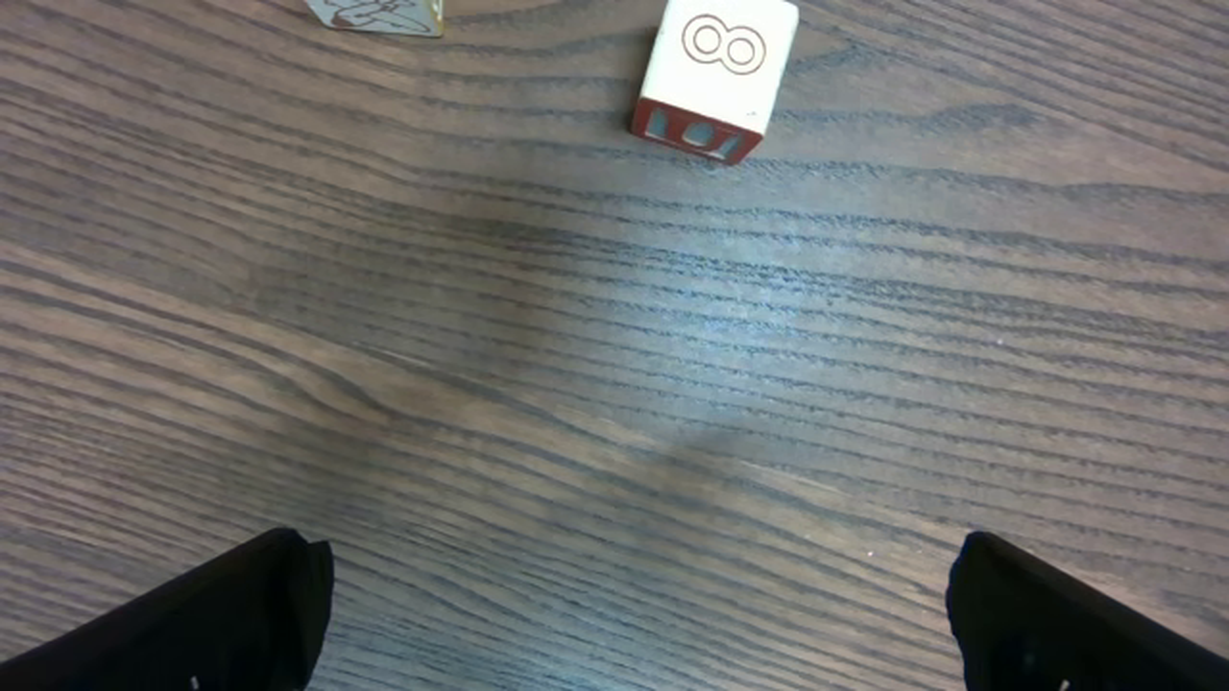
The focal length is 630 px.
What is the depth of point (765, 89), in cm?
14.3
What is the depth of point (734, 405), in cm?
17.5
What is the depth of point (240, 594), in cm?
7.5
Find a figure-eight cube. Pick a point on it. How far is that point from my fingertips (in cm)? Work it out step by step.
Where the fingertips would meet: at (610, 568), depth ≈ 9.5 cm
Figure-eight cube: at (713, 73), depth ≈ 14.2 cm
Forward = object depth − fingertip depth = 14.2 − 9.5 = 4.7 cm
Right of the fingertips ≈ 2.3 cm
Down from the fingertips ≈ -9.6 cm
Total distance = √(forward² + right² + down²) = √(4.7² + 2.3² + (-9.6)²) = 10.9 cm
